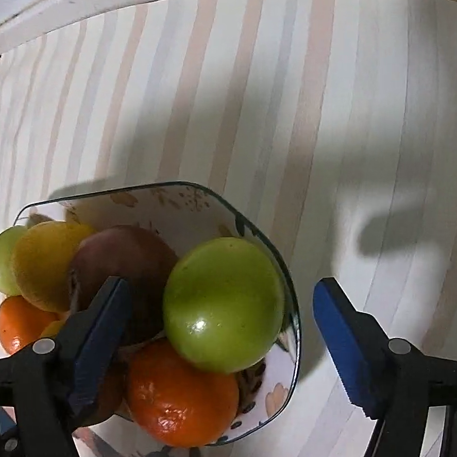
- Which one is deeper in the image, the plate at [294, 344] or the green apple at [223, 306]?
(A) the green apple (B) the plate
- B
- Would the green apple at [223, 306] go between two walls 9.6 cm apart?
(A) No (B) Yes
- B
